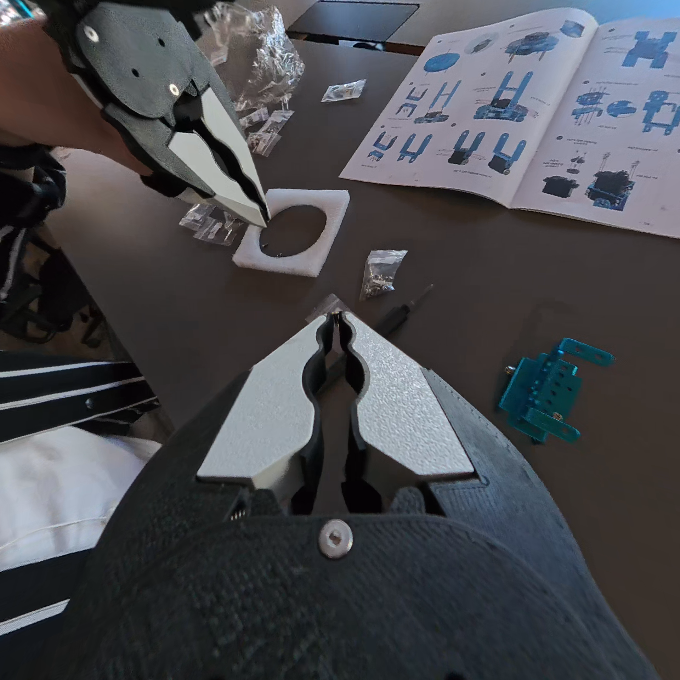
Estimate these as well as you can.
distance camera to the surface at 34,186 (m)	0.24
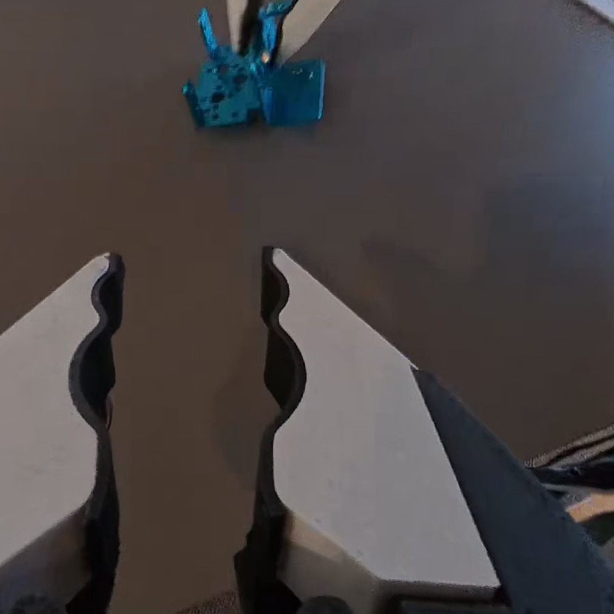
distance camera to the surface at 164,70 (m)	0.29
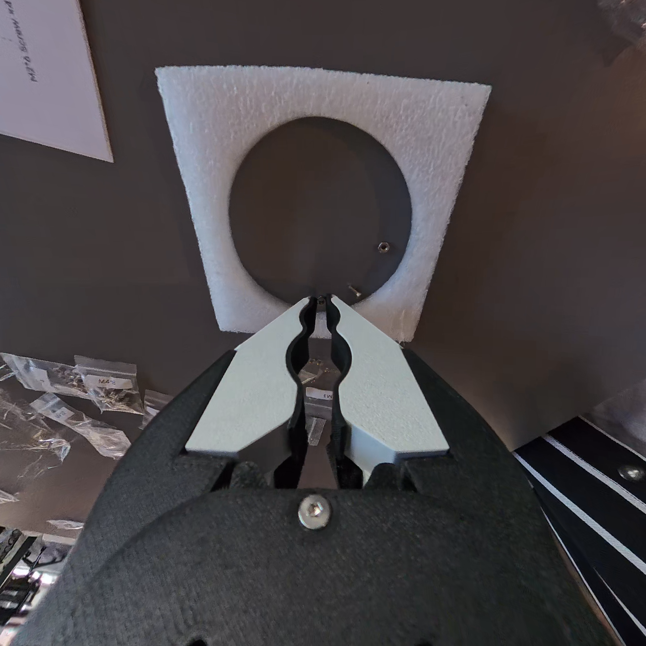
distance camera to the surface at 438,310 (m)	0.16
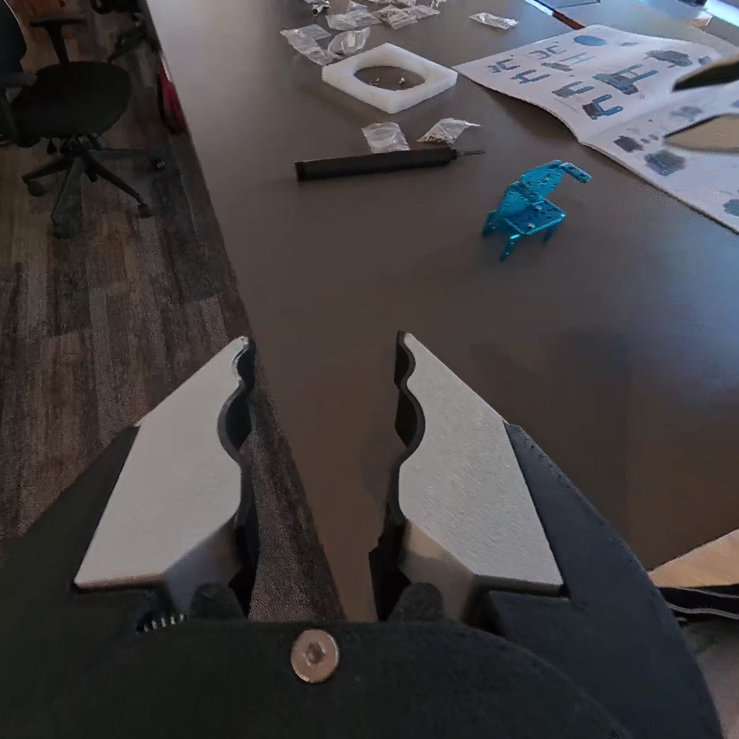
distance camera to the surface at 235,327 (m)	1.58
